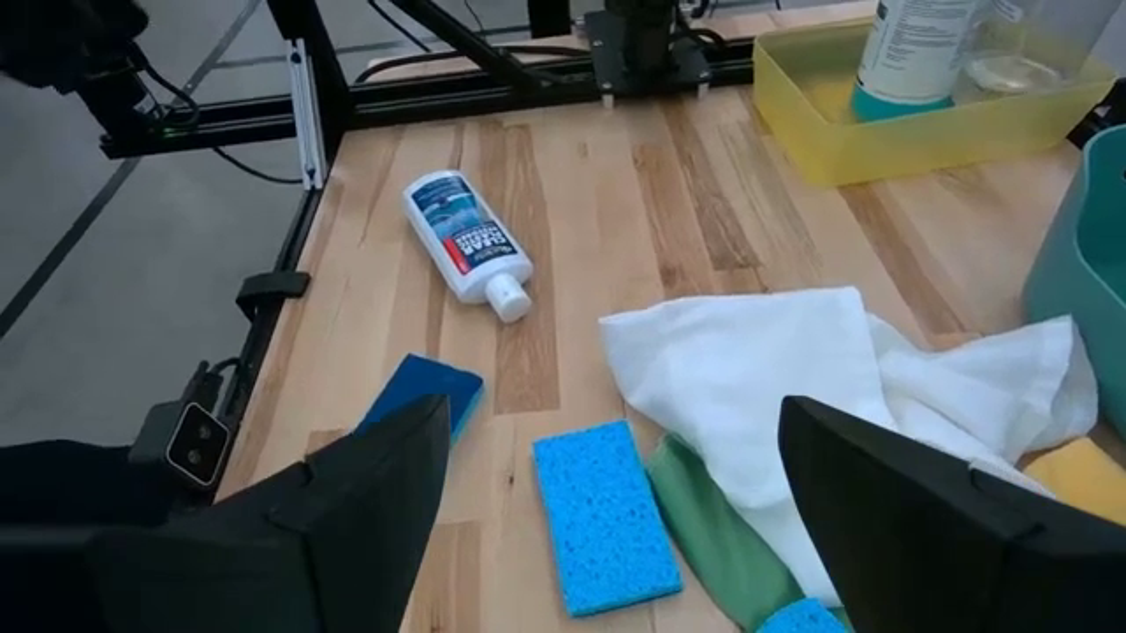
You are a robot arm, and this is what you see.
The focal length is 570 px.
1. When painting this scene from back to front, would the light-blue sponge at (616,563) be painted after the bottle at (482,262)?
yes
2. Which side of centre, left or right, is the only one the part of the green cloth at (745,577) is present in?
right
